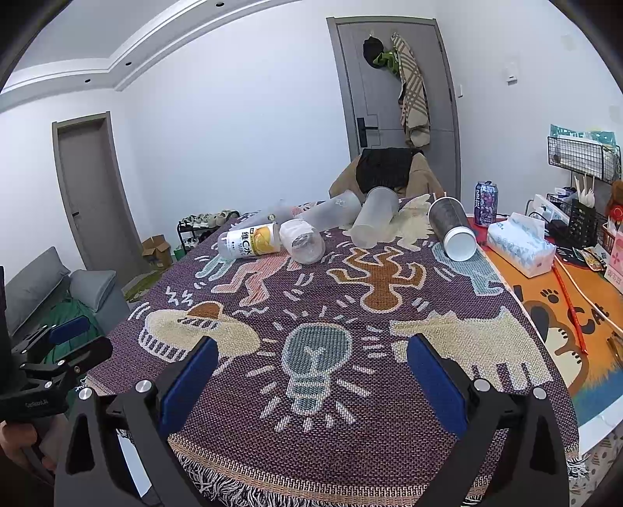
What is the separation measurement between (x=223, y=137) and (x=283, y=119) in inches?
21.78

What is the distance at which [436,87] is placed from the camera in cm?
122.7

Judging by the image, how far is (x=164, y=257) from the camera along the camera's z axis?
7.744 feet

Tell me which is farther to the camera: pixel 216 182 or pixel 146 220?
pixel 146 220

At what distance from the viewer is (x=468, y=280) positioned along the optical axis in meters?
0.315

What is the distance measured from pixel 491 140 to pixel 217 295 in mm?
1547

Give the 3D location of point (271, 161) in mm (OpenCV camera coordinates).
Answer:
(-328, -858, 1789)

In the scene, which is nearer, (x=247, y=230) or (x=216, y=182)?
(x=247, y=230)

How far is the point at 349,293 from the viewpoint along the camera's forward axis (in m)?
0.342

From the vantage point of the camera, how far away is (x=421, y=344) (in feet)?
0.324

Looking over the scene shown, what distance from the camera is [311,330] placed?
28.8 cm

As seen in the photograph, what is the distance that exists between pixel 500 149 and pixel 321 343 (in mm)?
1401

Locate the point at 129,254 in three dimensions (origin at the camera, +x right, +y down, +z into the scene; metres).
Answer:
(-2.108, -0.152, 2.186)

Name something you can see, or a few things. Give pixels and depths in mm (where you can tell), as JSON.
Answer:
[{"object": "orange mat", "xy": [531, 286]}, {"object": "upright drink can", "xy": [486, 203], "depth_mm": 453}, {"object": "tissue pack", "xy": [520, 244]}, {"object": "grey door", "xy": [393, 98], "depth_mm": 1362}]

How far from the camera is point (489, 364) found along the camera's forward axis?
18.5 cm

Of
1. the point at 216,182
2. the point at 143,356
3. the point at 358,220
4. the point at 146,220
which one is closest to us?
the point at 143,356

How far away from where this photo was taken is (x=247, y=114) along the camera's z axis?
5.270 feet

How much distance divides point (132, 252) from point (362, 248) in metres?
2.811
